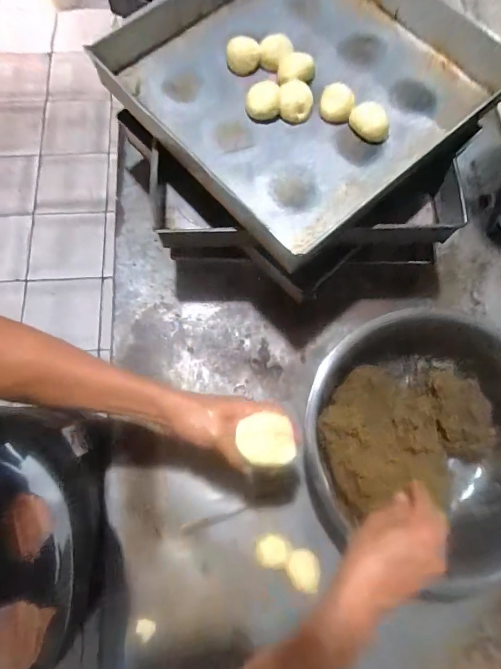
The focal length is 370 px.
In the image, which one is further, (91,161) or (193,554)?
(91,161)

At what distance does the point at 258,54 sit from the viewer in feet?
1.941

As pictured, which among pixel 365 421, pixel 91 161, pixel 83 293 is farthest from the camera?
pixel 91 161

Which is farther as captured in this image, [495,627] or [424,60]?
[424,60]

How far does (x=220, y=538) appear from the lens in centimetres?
59.0

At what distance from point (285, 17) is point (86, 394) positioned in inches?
27.62

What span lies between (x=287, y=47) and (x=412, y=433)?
1.992 ft

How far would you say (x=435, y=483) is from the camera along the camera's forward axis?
51.4 cm

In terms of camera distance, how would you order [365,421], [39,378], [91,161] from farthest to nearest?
[91,161] → [365,421] → [39,378]

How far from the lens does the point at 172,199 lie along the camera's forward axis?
0.594 meters

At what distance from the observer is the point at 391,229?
0.538 metres

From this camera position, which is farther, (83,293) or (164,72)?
(83,293)

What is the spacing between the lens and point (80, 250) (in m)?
1.550

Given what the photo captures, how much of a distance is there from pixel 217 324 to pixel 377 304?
0.297m

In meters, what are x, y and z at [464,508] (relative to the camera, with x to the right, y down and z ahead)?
(0.334, 0.274, 0.585)

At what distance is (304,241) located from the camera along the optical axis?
0.517 metres

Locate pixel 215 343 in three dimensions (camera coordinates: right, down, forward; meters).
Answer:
(-0.065, 0.017, 0.665)

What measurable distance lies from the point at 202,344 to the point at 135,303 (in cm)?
14.7

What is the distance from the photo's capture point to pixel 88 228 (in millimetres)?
1585

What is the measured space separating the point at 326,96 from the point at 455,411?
1.723ft

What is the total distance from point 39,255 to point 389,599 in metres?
1.679

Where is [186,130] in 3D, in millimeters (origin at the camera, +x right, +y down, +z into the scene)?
(-102, -321, 587)

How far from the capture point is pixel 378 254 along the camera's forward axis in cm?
59.4
